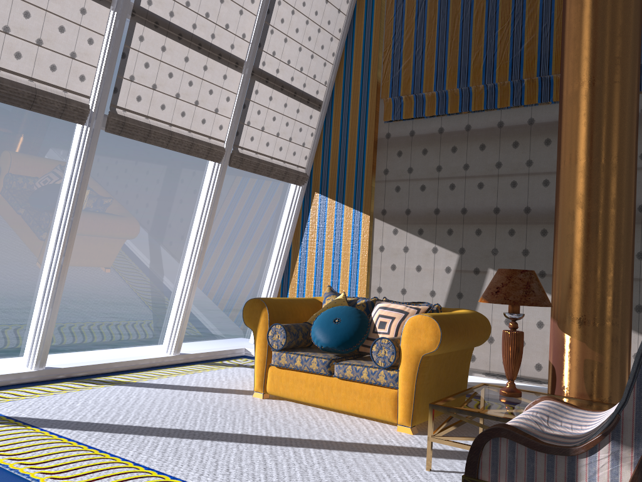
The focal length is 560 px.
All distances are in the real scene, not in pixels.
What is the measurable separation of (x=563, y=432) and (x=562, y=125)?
2.36 m

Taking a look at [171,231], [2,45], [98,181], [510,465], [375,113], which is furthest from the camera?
[171,231]

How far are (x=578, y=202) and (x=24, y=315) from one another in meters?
25.9

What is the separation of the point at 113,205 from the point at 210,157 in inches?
914

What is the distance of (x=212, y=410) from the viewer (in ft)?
13.5

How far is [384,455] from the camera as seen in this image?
3279 millimetres

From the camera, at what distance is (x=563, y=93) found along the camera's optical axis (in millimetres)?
3819

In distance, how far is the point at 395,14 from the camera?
6423mm

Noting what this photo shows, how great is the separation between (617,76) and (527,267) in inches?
92.0

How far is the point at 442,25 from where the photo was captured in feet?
19.9

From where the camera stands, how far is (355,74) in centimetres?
681

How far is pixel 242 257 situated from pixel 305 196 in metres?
24.8

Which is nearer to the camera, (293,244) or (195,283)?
(195,283)

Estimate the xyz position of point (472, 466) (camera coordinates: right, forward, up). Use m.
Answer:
(0.53, 2.11, -0.83)

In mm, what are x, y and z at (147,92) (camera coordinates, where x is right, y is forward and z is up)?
(-1650, 4933, 1368)

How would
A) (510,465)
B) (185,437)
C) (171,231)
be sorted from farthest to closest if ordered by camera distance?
(171,231) → (185,437) → (510,465)

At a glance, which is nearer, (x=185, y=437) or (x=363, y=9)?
(x=185, y=437)

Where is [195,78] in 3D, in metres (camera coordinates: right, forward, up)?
(-1.31, 5.31, 1.60)

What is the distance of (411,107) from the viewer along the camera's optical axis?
248 inches

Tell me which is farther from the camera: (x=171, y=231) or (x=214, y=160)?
(x=171, y=231)

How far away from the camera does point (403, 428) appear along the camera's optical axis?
3805mm

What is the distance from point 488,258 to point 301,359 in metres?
2.46

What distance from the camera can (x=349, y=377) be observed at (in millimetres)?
4079
